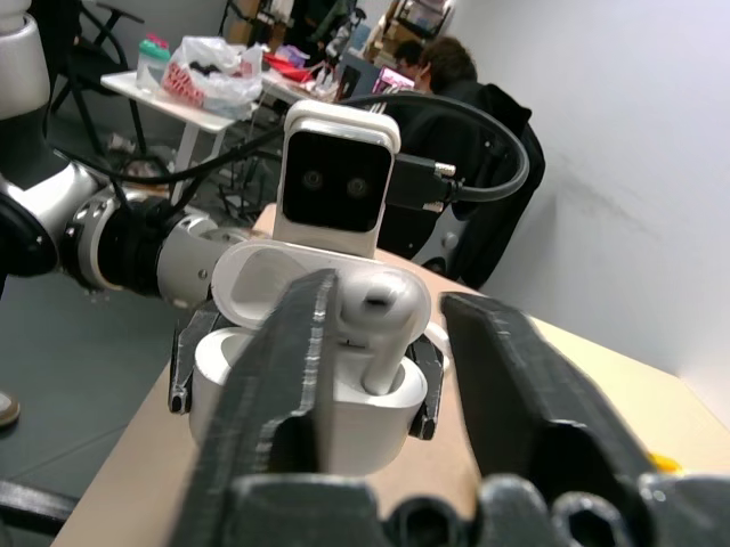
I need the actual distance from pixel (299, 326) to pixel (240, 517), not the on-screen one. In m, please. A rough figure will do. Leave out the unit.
0.03
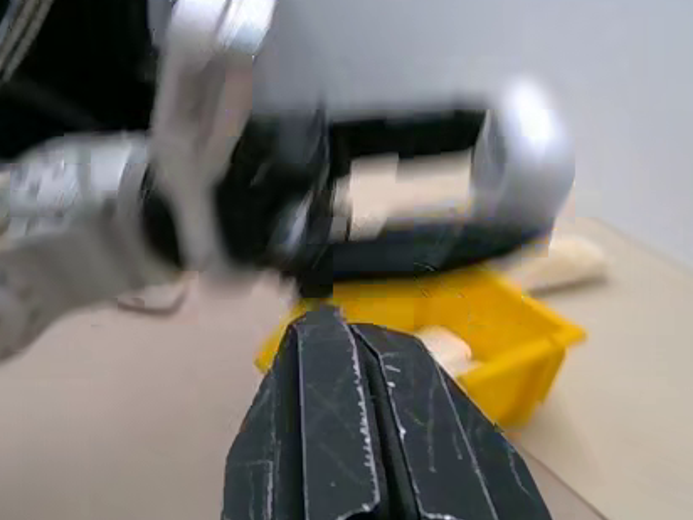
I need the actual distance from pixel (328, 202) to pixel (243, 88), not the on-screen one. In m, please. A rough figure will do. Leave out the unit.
0.06
